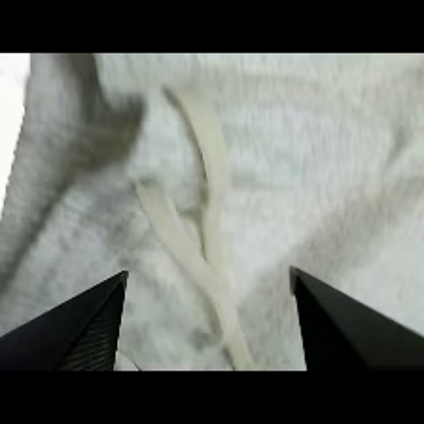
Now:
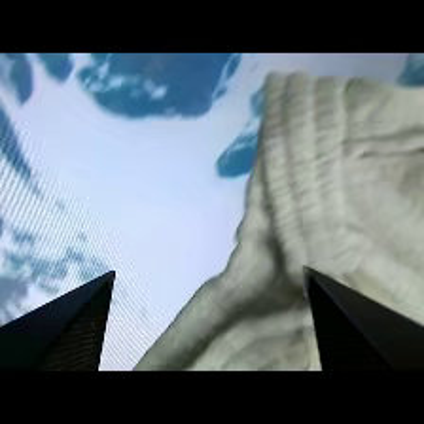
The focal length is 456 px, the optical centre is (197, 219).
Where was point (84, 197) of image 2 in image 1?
out of view
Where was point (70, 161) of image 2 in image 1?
out of view
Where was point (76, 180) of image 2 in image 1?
out of view
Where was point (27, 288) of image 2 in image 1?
out of view
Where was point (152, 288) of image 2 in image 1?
out of view
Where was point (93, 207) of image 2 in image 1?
out of view
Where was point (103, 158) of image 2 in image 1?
out of view
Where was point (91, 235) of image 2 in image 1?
out of view
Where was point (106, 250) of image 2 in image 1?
out of view
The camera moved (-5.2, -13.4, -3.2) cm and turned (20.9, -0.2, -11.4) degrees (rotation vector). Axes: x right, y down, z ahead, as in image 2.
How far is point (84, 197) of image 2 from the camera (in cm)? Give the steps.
Match in image 1: out of view, so can't triangulate
Depth ~ 28.9 cm
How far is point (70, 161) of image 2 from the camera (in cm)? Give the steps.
Match in image 1: out of view, so can't triangulate
Depth ~ 28.7 cm
